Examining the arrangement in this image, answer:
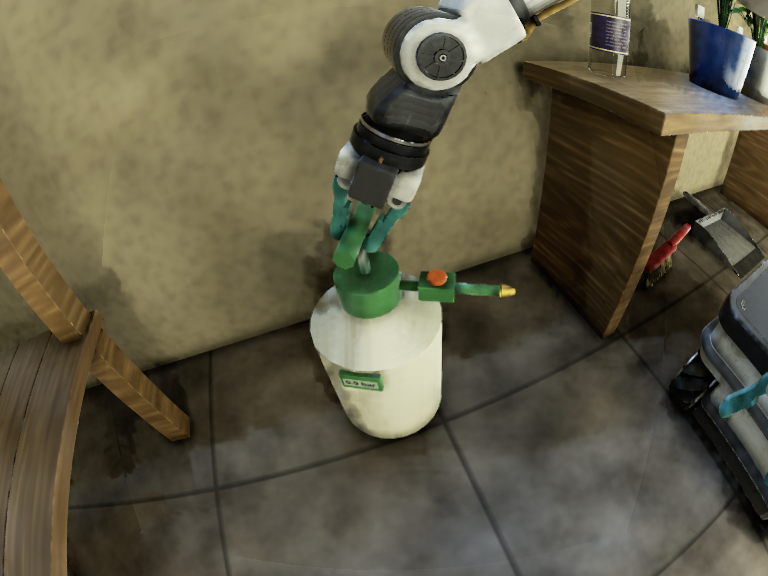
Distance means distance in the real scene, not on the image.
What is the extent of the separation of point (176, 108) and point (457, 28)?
40.5 cm

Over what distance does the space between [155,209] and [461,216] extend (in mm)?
561

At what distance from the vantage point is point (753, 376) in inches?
11.62

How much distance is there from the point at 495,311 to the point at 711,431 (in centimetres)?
48.4

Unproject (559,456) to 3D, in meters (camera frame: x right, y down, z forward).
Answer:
(0.272, 0.261, 0.469)

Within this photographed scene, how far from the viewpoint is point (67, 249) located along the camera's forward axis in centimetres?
45.3

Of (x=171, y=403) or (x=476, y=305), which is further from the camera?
(x=476, y=305)

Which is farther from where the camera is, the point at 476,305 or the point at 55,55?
the point at 476,305

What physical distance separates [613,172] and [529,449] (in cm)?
45.0

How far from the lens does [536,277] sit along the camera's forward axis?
2.460 ft

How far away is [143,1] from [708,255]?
1333 mm

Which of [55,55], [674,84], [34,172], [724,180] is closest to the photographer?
[55,55]

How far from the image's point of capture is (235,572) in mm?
386

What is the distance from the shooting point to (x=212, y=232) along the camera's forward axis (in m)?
0.547

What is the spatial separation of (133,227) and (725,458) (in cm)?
104.8

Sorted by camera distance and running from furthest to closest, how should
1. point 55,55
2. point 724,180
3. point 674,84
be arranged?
point 724,180, point 674,84, point 55,55

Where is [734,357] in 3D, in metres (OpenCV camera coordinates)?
(0.497, 0.098, 0.329)

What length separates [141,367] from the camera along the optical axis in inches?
26.61

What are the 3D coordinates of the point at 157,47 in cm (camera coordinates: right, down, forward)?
(-30.2, -32.1, 33.6)

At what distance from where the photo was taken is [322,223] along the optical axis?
1.998 ft

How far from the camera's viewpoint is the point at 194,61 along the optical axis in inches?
14.56

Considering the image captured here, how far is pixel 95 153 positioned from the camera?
0.387m

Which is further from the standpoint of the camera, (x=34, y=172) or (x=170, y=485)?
(x=170, y=485)
